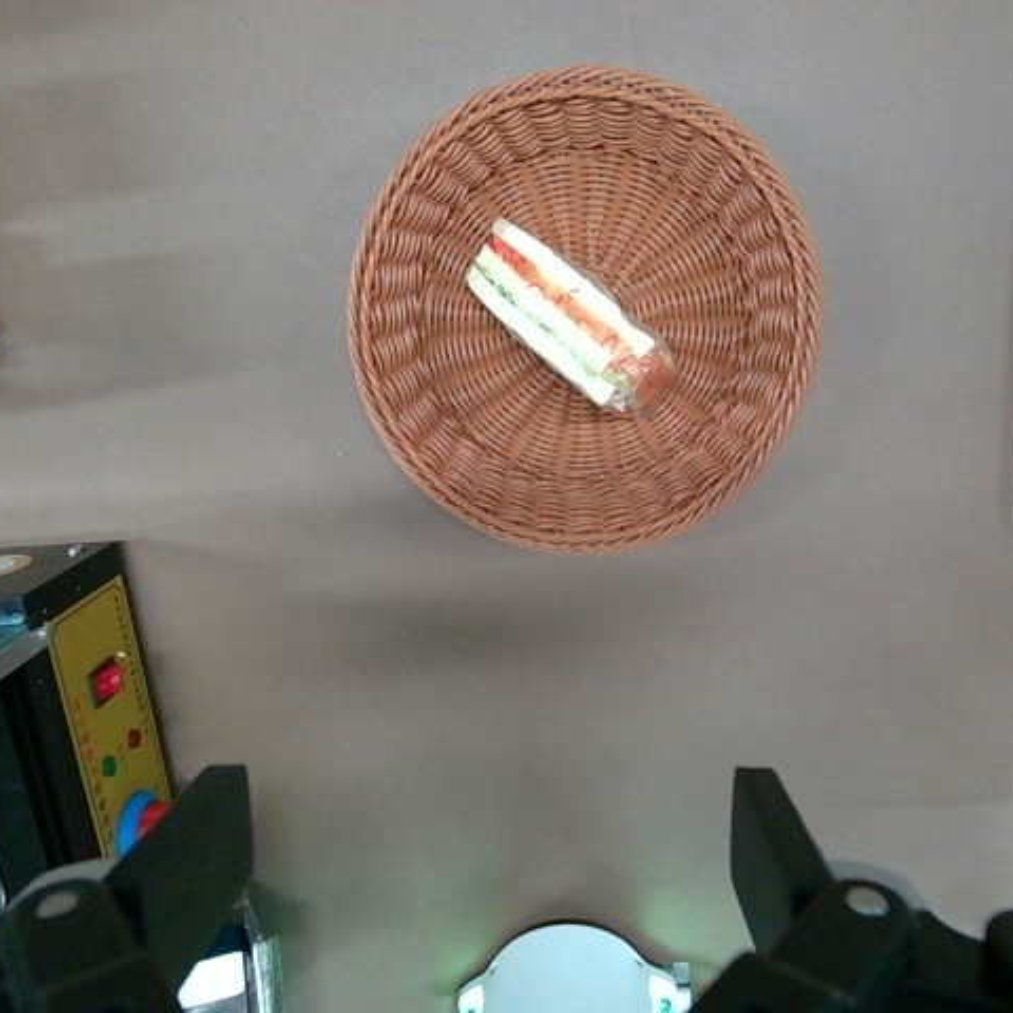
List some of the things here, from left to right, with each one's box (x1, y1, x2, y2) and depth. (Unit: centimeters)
1. round wicker basket: [348, 68, 821, 553]; 52.0 cm
2. wrapped sandwich: [466, 219, 677, 414]; 46.9 cm

